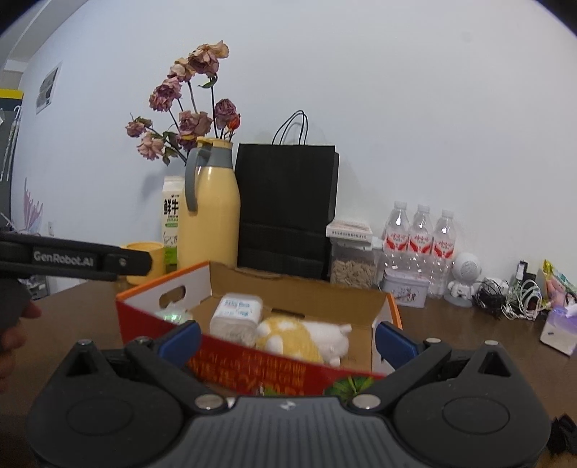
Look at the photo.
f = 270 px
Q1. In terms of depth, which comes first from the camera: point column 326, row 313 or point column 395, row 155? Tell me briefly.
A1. Closer: point column 326, row 313

